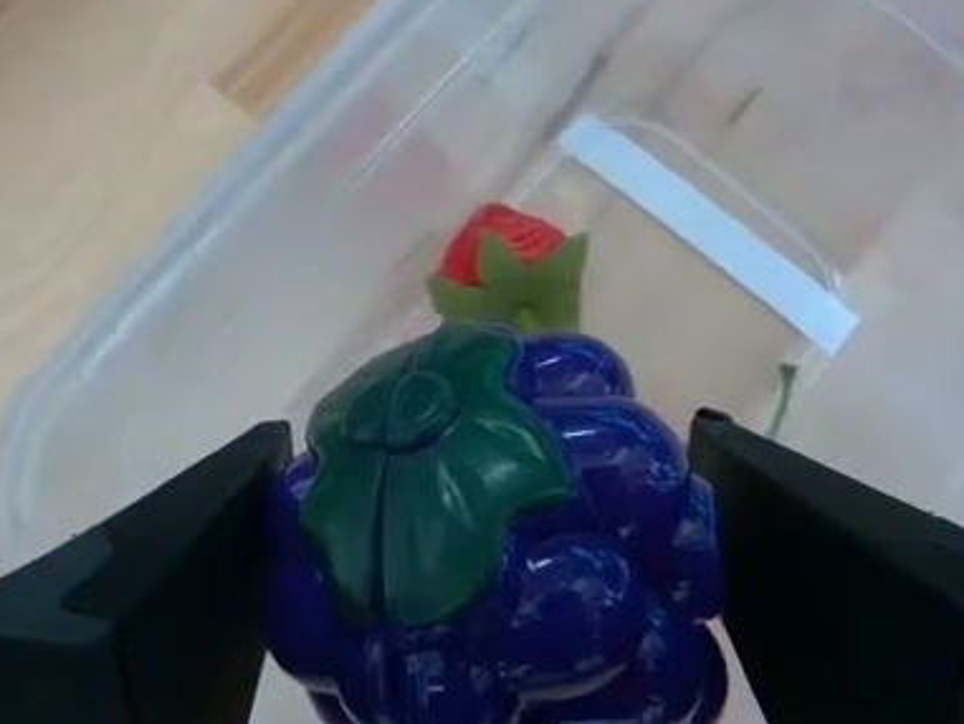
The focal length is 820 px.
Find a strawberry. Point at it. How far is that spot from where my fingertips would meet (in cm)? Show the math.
Where the fingertips would meet: at (483, 455), depth ≈ 11.0 cm
Strawberry: at (504, 279), depth ≈ 16.0 cm
Ahead = object depth − fingertip depth = 16.0 − 11.0 = 5.0 cm
Right of the fingertips ≈ 0.9 cm
Down from the fingertips ≈ -2.5 cm
Total distance = √(ahead² + right² + down²) = √(5.0² + 0.9² + (-2.5)²) = 5.7 cm
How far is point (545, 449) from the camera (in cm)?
7.6
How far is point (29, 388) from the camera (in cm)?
19.7
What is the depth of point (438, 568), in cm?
7.3
